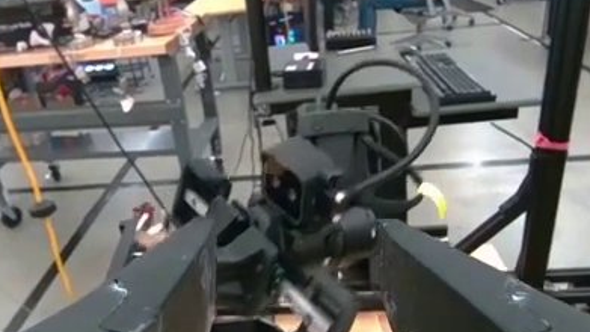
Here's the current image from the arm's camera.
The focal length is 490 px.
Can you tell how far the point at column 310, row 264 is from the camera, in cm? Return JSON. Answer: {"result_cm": 36.9}
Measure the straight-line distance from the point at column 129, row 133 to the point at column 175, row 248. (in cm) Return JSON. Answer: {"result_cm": 288.5}
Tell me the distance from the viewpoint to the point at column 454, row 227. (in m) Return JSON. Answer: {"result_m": 2.675}
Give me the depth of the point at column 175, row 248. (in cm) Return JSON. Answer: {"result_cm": 8.4}
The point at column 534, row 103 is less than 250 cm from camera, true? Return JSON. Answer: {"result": true}
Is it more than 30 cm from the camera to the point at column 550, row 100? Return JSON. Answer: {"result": true}
